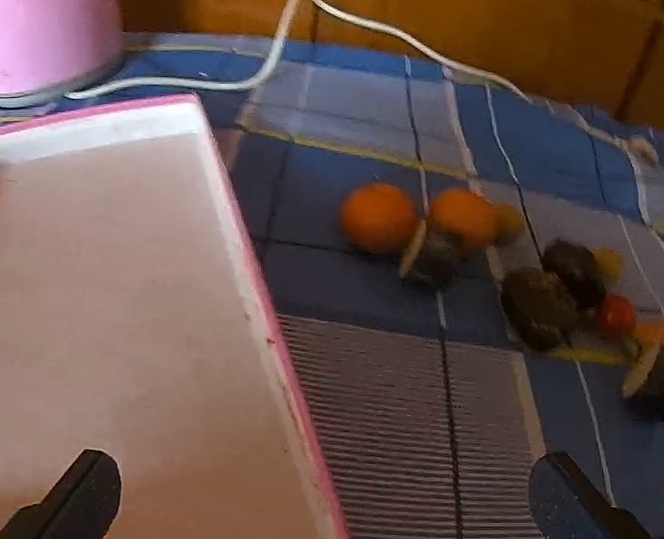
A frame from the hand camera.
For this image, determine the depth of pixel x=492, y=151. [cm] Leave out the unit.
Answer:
38.9
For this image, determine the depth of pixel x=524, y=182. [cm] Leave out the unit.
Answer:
36.2
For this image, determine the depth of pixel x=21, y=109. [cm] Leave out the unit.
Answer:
34.6
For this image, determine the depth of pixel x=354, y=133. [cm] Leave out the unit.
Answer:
36.6
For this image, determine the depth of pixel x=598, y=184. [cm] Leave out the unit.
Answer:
38.5
